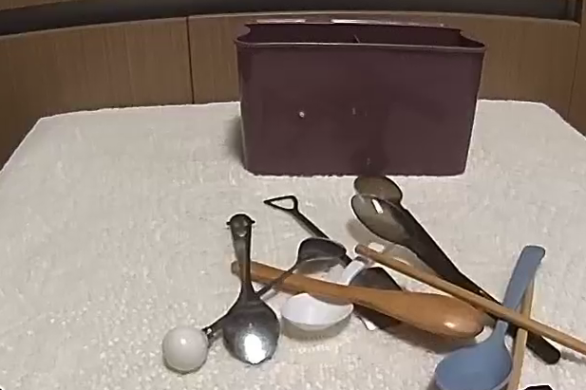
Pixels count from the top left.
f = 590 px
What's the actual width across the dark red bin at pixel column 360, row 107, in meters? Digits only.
0.179

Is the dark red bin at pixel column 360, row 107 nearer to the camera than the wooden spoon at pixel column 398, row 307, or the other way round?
wooden spoon

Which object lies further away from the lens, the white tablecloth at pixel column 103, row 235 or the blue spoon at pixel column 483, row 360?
white tablecloth

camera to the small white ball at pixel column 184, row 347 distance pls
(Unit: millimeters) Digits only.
270

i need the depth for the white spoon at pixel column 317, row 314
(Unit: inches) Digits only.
11.7

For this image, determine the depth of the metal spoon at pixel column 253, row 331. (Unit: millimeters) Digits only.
286

